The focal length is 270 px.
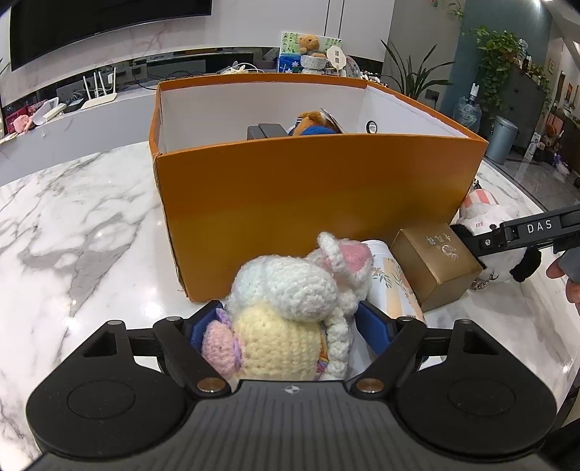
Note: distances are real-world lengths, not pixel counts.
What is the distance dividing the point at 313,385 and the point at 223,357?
0.145 feet

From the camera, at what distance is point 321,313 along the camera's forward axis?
103 mm

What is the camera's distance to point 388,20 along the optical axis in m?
1.079

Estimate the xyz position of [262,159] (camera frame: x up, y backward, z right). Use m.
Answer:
(0.035, -0.110, -0.012)

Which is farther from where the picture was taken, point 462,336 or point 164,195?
point 164,195

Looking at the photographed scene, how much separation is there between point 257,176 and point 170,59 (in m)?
1.348

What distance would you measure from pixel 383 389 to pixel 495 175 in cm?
51.9

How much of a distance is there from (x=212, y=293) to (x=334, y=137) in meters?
0.111

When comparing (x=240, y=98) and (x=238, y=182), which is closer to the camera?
(x=238, y=182)

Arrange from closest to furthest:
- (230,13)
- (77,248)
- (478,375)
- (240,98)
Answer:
(478,375), (77,248), (240,98), (230,13)

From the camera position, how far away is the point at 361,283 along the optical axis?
127 millimetres

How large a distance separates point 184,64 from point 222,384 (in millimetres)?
1430

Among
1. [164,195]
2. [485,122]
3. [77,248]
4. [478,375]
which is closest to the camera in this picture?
[478,375]

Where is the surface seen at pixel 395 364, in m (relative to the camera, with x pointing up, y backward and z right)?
(-0.035, -0.068, 0.030)

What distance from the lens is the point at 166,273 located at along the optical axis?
0.173 meters

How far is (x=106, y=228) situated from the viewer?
7.83 inches

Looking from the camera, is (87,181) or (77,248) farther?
(87,181)

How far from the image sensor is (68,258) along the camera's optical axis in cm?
16.8

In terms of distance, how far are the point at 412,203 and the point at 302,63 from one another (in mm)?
1246

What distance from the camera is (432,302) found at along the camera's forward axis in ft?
0.523

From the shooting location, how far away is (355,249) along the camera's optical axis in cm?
13.4

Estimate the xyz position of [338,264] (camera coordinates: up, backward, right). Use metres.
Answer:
(-0.010, -0.123, 0.021)

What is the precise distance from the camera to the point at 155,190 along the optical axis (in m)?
0.244
